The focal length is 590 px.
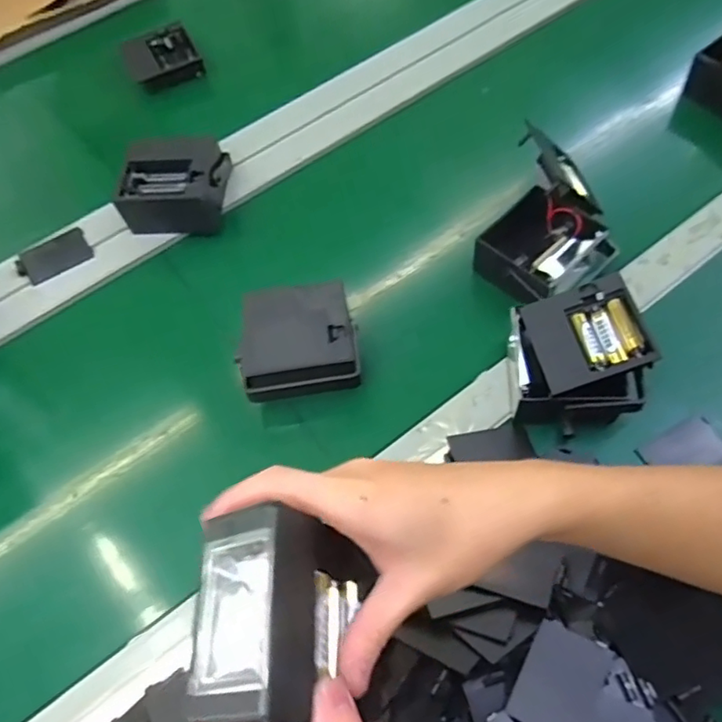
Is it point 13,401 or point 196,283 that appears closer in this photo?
point 13,401

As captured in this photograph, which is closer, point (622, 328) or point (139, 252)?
point (622, 328)

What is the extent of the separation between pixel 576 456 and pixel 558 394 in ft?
0.168

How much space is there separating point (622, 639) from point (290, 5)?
1245 mm

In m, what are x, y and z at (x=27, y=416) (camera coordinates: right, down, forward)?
(-0.349, 0.066, 0.653)

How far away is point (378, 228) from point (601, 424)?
374mm

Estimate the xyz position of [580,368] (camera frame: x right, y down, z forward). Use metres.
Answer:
(0.161, 0.008, 0.417)

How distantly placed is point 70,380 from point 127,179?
8.79 inches

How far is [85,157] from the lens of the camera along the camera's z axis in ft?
2.464

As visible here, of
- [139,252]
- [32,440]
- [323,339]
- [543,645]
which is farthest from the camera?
[32,440]

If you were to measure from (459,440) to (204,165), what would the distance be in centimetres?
35.4

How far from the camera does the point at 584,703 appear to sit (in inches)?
12.05

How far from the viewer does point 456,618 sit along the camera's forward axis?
1.141 feet

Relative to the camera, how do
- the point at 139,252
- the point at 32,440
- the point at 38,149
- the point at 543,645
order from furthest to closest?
the point at 38,149, the point at 32,440, the point at 139,252, the point at 543,645

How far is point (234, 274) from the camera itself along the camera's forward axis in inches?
28.77

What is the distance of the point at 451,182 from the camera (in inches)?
26.07

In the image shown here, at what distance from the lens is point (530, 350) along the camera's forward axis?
0.437 metres

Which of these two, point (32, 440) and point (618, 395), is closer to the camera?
point (618, 395)

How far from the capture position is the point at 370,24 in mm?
1338

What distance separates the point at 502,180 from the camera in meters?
0.632

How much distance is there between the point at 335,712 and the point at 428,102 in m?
0.603

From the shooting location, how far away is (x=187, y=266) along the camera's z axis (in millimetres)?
710

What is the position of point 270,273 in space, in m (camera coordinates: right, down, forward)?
(-0.102, -0.095, 0.728)
